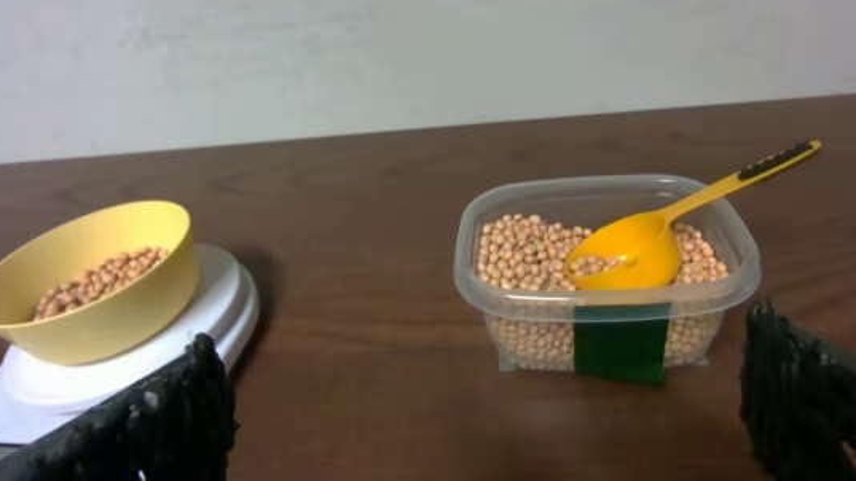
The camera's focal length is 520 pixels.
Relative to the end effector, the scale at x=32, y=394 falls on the left.
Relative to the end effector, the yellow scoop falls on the right.
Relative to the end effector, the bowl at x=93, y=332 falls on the left.
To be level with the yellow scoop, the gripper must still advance 193 mm.
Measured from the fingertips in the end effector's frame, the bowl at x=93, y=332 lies 204 mm left, 114 mm down and 147 mm forward.
